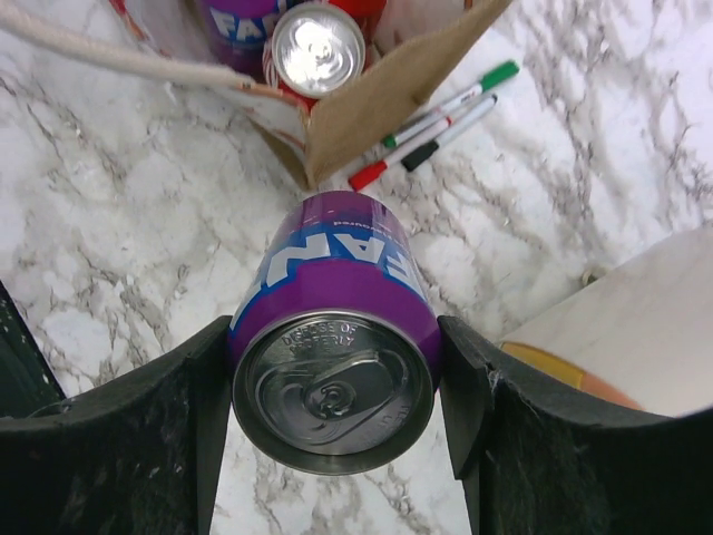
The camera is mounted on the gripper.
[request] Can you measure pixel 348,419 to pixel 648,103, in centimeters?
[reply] 46.2 centimeters
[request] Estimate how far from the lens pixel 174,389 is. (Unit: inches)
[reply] 3.5 inches
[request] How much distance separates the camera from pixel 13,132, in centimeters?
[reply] 32.8 centimeters
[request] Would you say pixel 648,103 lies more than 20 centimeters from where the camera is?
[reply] yes
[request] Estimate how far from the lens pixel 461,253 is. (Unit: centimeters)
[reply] 39.4 centimeters
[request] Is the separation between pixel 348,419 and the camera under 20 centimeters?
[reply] yes
